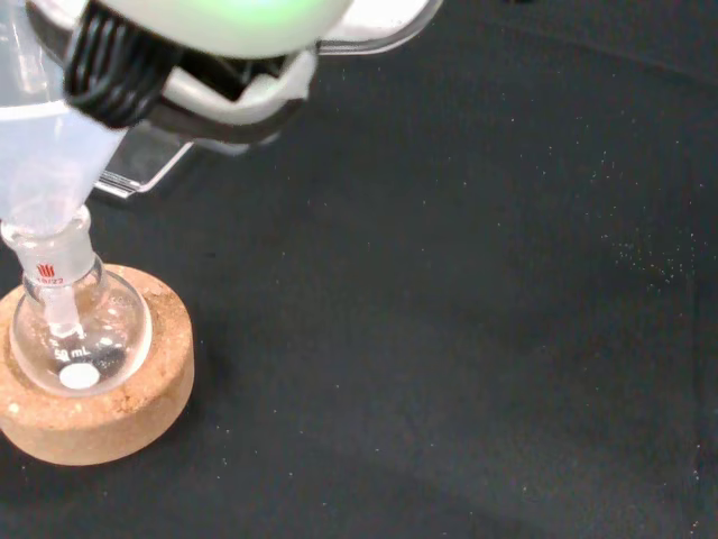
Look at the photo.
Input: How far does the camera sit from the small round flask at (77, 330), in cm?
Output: Its depth is about 24.1 centimeters.
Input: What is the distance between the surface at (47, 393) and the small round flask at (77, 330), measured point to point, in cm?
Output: Roughly 2.5 centimeters.
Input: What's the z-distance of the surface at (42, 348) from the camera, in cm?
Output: Roughly 24.2 centimeters from the viewpoint.
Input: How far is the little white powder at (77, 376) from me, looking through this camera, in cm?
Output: Looks like 24.4 centimeters.
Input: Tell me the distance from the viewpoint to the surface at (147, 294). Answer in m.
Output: The camera is 0.278 meters from the surface at (147, 294).
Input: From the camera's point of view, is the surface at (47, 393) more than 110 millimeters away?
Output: yes
